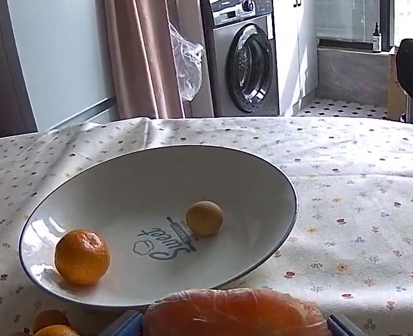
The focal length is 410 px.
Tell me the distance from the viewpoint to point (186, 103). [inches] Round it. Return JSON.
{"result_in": 65}
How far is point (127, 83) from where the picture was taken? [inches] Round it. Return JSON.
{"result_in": 53}
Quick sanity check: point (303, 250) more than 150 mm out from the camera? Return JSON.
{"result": true}
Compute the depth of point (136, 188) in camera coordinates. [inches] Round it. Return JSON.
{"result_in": 15}
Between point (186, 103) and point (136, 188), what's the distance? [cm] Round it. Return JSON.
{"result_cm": 131}
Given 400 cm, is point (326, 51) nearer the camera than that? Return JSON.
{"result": true}
